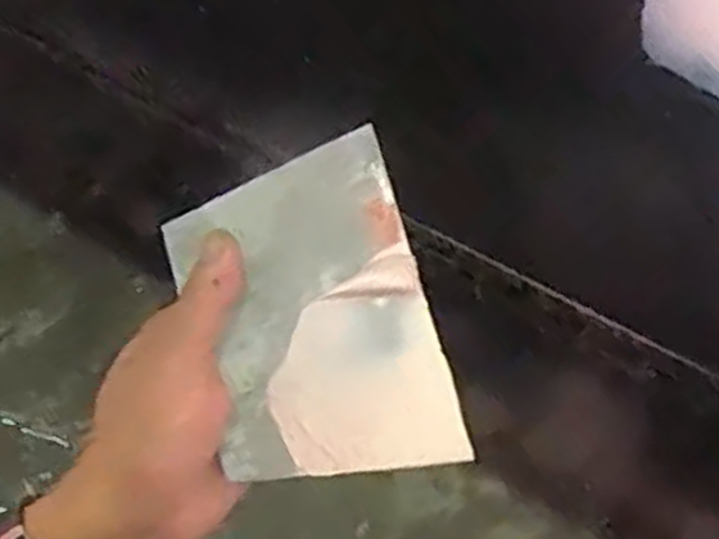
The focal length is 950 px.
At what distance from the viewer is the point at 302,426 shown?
38.8cm

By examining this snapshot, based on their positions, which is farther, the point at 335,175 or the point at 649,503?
the point at 649,503

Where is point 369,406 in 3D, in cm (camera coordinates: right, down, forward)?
(0.4, 5.6, 38.8)

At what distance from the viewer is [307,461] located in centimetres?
38.8

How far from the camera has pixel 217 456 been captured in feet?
1.264

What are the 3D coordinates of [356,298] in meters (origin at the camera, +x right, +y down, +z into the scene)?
(-0.001, 0.012, 0.399)

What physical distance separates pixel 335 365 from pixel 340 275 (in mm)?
38

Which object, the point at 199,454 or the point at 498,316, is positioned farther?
the point at 498,316

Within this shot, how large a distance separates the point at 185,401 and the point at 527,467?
544mm

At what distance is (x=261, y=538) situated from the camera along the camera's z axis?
2.683ft

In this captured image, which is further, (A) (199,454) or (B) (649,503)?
(B) (649,503)

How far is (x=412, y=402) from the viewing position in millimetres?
387

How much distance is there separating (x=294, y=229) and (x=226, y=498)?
0.384ft

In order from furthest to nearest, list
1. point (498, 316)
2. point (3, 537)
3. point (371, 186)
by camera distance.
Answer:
point (498, 316) → point (371, 186) → point (3, 537)

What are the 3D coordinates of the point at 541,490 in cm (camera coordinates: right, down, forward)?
(16.1, 19.6, 84.7)

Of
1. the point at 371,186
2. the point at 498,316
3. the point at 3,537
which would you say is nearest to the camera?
the point at 3,537

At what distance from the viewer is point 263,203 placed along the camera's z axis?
407mm

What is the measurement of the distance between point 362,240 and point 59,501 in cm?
16.0

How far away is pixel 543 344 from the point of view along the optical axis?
0.837 metres

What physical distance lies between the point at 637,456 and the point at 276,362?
550 mm

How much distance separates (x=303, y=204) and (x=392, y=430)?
102mm

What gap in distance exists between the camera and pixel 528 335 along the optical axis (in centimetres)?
83.1

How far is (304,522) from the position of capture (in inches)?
32.42
